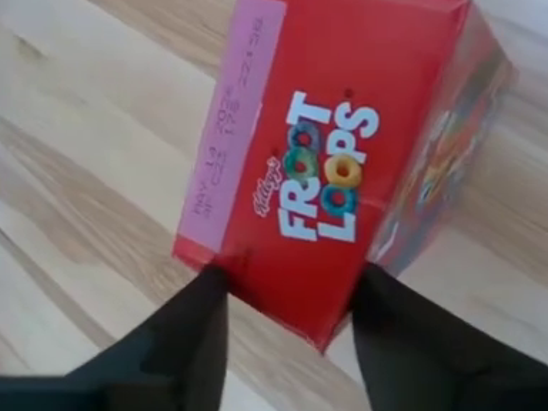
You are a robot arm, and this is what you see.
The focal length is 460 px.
<question>which is nearer, the spot at pixel (534, 361) or the spot at pixel (40, 153)</question>
<answer>spot at pixel (534, 361)</answer>
<question>distance from camera to the spot at pixel (103, 321) (mm)? No need to be exact. Digits only.</question>
<answer>265</answer>
<question>Give me the direct distance from the spot at pixel (64, 4) to the spot at pixel (99, 44). Answer in mm. No need to be exact. Digits only.</question>
<answer>31</answer>
<question>Would you say the spot at pixel (388, 86) or the spot at pixel (99, 44) is farther from the camera?</question>
<answer>spot at pixel (99, 44)</answer>
<question>Depth to the spot at pixel (358, 100), please. Answer in mm. No need to be exact. Digits only.</question>
<answer>81</answer>
